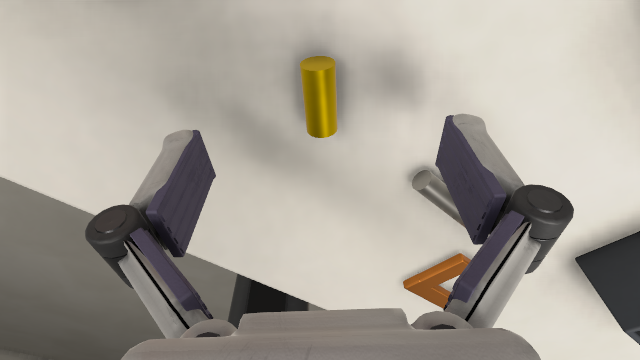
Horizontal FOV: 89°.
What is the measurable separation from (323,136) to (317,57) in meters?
0.037

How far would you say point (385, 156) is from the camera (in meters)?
0.192

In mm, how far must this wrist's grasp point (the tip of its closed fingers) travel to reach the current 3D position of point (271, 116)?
50

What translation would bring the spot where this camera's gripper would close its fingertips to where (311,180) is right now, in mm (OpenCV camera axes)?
(-6, 14, 69)

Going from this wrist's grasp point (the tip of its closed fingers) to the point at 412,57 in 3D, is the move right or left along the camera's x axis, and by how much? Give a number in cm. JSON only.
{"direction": "right", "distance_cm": 4.2}

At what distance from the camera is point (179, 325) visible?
0.078 m

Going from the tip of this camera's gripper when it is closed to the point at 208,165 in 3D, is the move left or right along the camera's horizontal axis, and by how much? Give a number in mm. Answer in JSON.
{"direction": "left", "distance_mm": 47}

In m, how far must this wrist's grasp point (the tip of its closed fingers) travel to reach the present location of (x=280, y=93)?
0.046

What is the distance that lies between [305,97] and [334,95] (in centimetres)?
1.4

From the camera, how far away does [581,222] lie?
0.235 meters

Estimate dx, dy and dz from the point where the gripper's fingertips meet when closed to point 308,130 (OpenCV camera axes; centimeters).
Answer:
(-0.7, -1.1, 2.9)

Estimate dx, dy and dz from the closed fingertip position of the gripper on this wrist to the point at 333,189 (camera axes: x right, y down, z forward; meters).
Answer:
(0.008, 0.020, 0.074)

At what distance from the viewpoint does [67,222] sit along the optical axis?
5.033ft

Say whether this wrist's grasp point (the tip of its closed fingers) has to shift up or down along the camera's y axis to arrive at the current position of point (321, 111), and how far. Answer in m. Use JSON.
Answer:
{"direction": "up", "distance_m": 0.018}

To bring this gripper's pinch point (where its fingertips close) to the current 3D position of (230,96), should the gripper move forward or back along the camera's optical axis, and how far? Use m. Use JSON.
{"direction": "forward", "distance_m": 0.029}

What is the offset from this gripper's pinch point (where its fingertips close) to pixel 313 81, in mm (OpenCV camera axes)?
(-4, -29, 7)

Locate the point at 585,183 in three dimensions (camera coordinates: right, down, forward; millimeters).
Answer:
(170, 2, 208)

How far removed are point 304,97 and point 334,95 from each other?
0.046ft

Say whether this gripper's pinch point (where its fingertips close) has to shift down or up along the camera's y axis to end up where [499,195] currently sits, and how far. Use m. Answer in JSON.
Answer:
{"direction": "down", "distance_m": 0.018}

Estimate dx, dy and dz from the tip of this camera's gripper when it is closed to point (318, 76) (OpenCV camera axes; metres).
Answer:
(-0.002, -0.031, 0.005)
